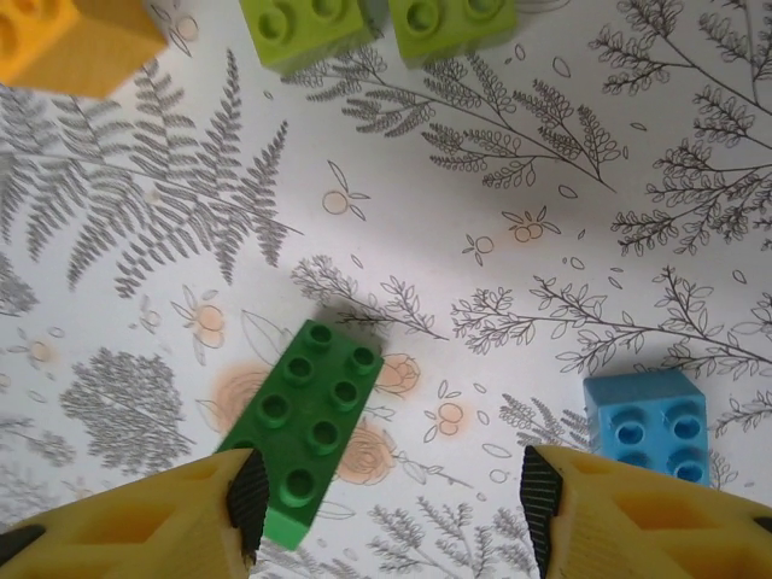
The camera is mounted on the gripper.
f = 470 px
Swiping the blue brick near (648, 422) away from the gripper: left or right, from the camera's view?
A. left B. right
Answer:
B. right
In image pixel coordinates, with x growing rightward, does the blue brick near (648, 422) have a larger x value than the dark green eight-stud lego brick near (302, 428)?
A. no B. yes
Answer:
B. yes
